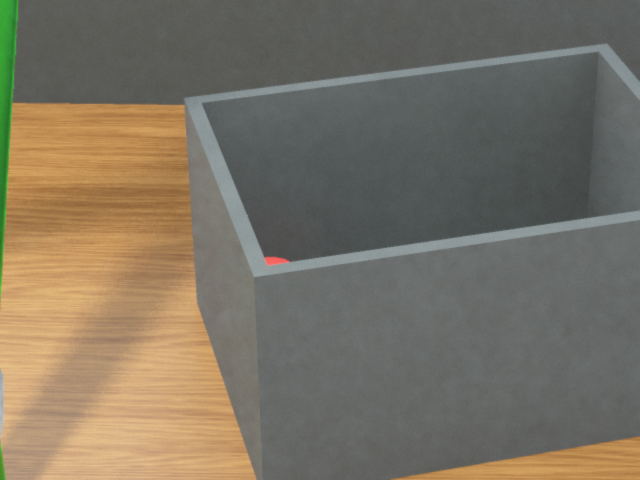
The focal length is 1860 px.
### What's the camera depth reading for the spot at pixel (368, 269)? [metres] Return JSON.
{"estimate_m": 1.4}

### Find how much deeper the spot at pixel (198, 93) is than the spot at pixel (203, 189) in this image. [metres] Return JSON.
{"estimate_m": 0.7}

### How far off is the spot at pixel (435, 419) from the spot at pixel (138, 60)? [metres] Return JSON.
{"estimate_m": 0.9}

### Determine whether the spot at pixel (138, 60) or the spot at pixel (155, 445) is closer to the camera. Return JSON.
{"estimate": "spot at pixel (155, 445)"}

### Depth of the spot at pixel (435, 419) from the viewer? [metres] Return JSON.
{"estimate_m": 1.5}

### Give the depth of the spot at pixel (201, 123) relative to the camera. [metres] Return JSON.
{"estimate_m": 1.6}

